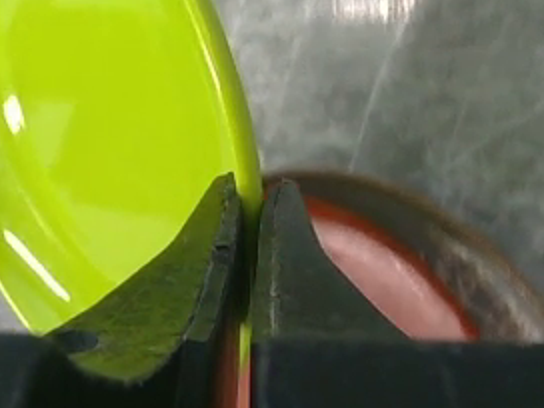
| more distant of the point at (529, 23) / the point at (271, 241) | The point at (529, 23) |
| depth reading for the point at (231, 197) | 0.13 m |
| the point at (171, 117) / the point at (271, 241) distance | 0.07 m |
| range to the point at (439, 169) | 0.27 m |
